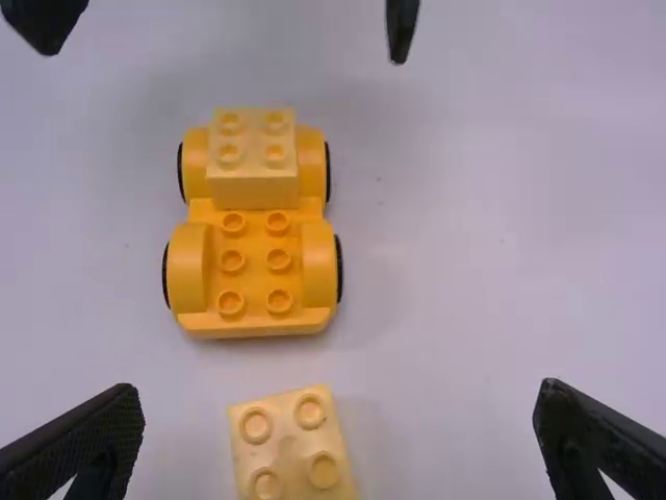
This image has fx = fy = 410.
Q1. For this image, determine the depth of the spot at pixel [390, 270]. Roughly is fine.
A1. Around 7 in

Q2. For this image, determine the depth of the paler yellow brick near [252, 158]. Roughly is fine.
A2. Around 6 in

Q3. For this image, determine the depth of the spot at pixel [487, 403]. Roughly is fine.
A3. Around 6 in

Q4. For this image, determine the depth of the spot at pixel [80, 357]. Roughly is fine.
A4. Around 6 in

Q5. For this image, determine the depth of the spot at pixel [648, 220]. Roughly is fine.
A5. Around 8 in

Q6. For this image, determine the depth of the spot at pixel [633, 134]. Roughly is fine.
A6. Around 9 in

